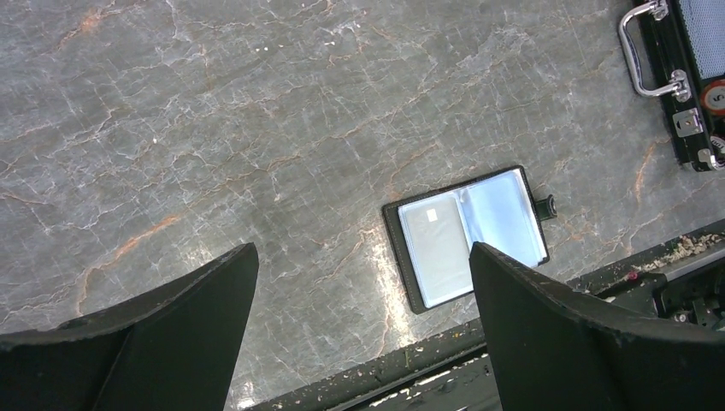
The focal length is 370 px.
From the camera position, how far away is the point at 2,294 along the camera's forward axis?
0.865 ft

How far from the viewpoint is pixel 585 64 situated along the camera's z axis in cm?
41.4

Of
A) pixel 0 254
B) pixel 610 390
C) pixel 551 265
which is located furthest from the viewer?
pixel 551 265

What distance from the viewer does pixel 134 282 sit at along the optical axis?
0.28 m

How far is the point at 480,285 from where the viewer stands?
137 mm

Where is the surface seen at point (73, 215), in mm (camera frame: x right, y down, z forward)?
(-224, 6, 278)

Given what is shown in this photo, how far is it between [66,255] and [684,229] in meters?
0.62

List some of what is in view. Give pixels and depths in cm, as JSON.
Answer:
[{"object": "grey card", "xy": [434, 248], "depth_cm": 34.2}]

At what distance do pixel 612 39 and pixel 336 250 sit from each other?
1.321 feet

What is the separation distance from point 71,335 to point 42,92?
1.026 feet

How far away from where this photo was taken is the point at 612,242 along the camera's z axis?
16.00 inches

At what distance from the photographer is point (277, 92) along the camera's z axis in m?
0.32

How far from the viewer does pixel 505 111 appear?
0.38 m

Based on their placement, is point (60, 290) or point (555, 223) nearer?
point (60, 290)

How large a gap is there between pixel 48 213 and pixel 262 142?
165 millimetres

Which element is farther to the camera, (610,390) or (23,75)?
(23,75)

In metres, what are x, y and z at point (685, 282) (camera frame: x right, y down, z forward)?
(0.360, 0.085, 0.417)

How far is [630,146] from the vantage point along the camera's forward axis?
0.42 m
